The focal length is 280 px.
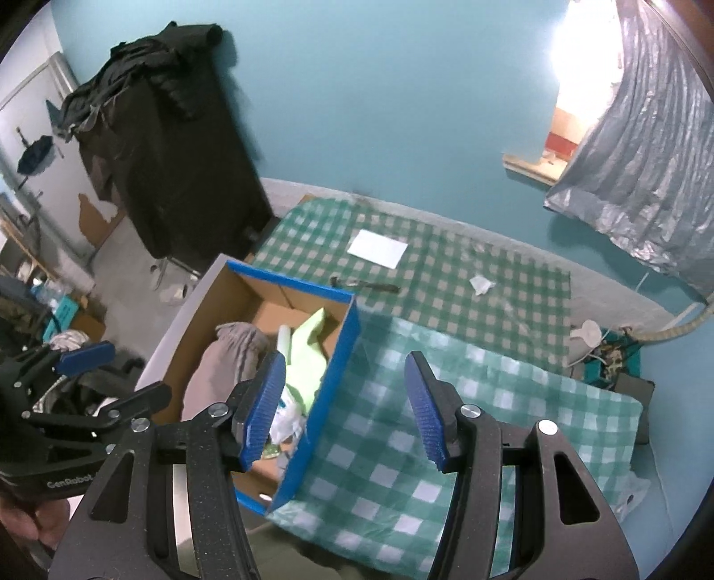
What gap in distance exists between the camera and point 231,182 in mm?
1044

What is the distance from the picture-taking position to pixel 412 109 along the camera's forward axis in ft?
2.094

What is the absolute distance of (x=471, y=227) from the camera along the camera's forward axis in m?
0.889

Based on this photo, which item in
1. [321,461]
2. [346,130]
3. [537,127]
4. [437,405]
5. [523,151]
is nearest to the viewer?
[437,405]

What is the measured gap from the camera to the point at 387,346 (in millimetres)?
427

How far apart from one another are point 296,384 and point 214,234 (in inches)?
36.01

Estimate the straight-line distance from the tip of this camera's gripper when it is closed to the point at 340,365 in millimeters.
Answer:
256

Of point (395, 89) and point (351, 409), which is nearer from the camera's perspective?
point (351, 409)

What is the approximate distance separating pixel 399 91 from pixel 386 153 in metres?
0.232

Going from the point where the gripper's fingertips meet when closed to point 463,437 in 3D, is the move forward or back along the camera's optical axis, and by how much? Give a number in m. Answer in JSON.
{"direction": "back", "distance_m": 0.057}

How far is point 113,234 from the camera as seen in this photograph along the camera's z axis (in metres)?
1.945

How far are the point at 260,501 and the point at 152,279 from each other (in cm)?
176.5

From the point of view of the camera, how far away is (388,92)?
2.031ft

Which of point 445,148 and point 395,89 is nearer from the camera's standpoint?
point 395,89

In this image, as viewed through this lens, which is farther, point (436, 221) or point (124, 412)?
point (436, 221)

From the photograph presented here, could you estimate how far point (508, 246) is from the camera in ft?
2.819

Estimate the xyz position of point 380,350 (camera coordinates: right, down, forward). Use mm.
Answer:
(55, 96, 426)

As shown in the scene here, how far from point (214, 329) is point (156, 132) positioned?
2.419 ft

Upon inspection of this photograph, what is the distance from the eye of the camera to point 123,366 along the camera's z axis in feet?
3.637

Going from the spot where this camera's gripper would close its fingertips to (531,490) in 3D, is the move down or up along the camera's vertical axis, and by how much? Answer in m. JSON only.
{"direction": "down", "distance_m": 0.021}

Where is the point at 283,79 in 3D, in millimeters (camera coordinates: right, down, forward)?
(-205, -685, 693)

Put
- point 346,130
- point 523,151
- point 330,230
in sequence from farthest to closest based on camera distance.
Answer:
1. point 330,230
2. point 346,130
3. point 523,151

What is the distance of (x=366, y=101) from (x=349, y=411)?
79.1cm

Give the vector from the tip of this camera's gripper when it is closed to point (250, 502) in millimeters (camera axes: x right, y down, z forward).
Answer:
(-112, 212, 106)

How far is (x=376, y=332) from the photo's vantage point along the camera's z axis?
442 mm

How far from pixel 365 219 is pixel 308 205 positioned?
25.3cm

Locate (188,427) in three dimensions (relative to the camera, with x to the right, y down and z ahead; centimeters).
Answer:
(-5.2, 4.6, 7.2)
